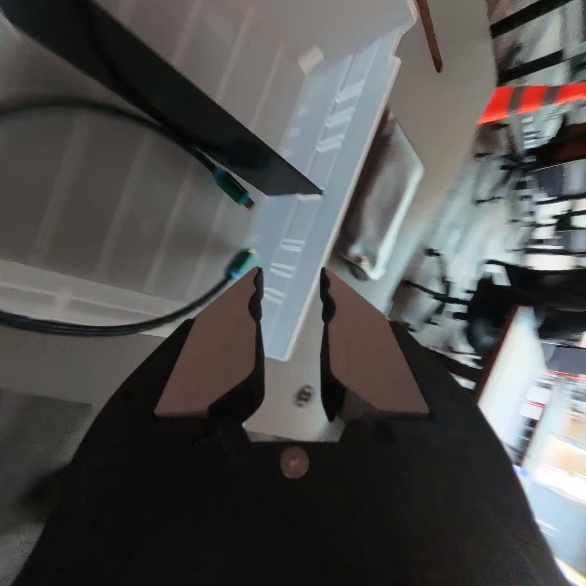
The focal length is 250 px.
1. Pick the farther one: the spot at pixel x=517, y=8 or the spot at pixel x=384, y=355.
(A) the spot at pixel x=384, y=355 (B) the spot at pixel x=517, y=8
(B)
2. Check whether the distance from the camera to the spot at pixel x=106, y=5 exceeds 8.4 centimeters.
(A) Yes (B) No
(A)
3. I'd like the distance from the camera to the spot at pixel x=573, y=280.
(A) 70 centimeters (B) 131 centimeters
(B)
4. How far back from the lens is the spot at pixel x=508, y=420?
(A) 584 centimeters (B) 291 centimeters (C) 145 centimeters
(C)
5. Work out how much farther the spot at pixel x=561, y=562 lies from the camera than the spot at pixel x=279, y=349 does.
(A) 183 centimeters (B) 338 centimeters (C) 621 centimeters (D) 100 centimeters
(B)
